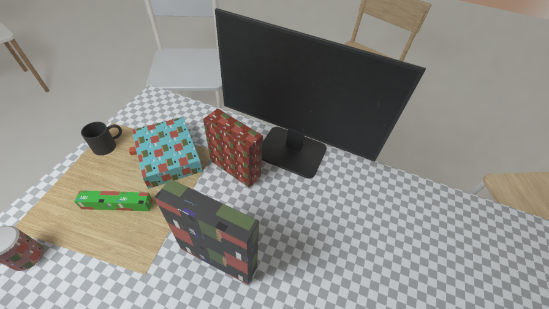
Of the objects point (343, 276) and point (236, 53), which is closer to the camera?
point (343, 276)

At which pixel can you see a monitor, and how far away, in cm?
(310,91), 78.8 cm

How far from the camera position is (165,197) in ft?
1.84

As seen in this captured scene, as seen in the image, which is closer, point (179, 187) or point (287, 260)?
point (179, 187)

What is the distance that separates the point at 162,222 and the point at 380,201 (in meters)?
0.67

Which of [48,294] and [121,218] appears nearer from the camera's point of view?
[48,294]

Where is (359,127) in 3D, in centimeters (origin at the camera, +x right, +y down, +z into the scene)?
(24.0, -7.7, 80.5)

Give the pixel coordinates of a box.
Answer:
[114,200]

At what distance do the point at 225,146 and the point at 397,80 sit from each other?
1.598 feet

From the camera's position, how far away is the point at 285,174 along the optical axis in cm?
95.2

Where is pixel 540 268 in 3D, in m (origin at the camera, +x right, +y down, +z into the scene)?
(0.753, 0.323, 0.803)

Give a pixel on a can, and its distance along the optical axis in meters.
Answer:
[18, 249], 0.664 meters

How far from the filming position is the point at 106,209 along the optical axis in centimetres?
82.5

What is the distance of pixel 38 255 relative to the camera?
0.72 metres

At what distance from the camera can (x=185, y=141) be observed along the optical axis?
0.93 meters

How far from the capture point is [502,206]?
92.7cm

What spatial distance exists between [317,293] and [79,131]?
2.00 m

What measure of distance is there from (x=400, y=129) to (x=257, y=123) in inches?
59.91

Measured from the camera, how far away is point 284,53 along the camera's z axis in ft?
2.42

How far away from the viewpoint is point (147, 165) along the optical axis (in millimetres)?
863
